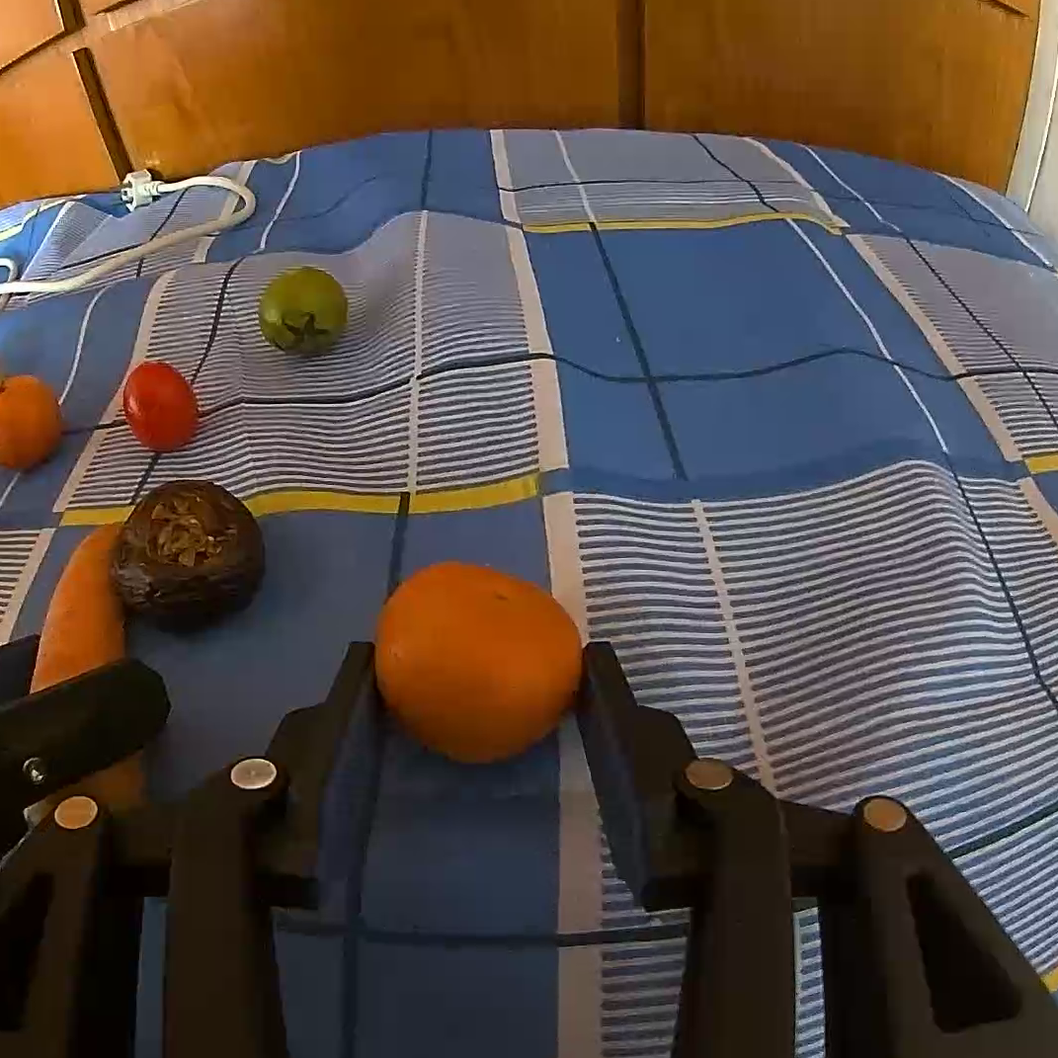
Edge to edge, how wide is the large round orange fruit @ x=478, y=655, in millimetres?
Roughly 37 millimetres.
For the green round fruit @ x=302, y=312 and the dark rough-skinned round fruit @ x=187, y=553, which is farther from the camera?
The green round fruit.
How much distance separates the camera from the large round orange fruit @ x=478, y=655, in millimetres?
It's 97 millimetres away.
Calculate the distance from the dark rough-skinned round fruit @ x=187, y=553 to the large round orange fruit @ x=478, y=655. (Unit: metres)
It's about 0.078 metres.
